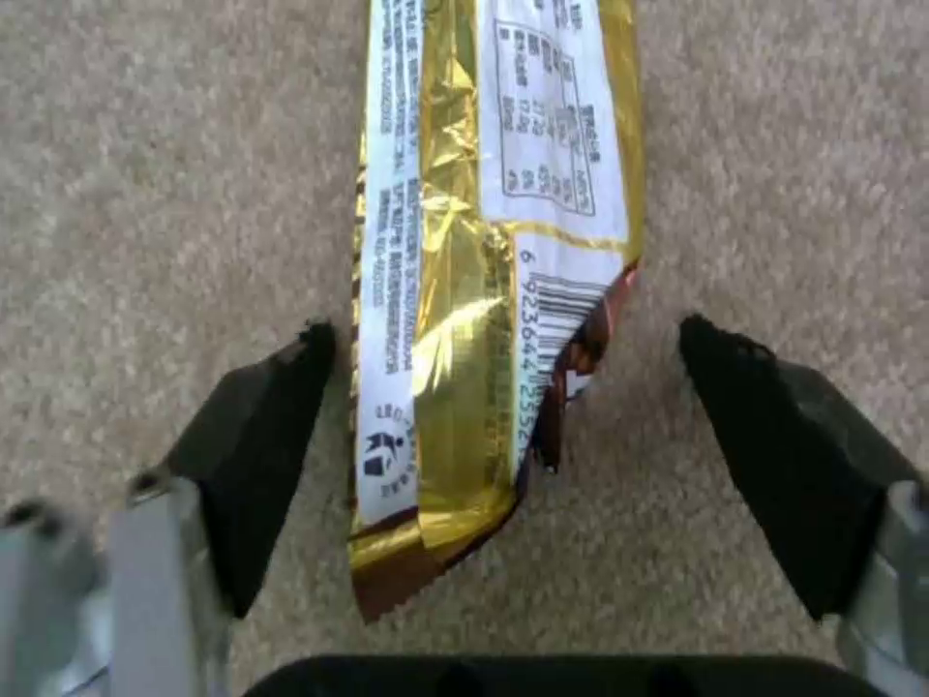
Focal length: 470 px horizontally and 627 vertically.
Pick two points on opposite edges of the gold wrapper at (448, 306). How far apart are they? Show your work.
True span ≈ 6.1 cm
Opposite edges: (353, 305), (617, 309)
Span in pixels = √((617 − 353)² + (309 − 305)²) = 264 px
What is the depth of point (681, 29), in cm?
13.3
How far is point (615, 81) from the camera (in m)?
0.119
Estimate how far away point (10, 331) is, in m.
0.125
